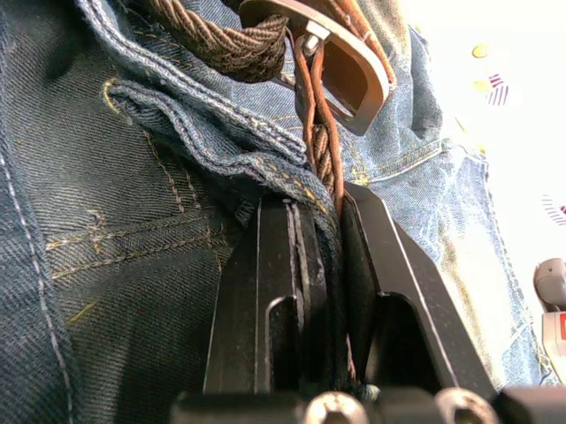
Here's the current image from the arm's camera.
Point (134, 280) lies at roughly 8.5 centimeters from the camera.
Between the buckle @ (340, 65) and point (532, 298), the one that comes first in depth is the buckle @ (340, 65).
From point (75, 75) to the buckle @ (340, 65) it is 7.4 centimeters.
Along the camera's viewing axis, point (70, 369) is 7.0 centimeters out.
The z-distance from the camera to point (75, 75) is 9.6 centimeters.
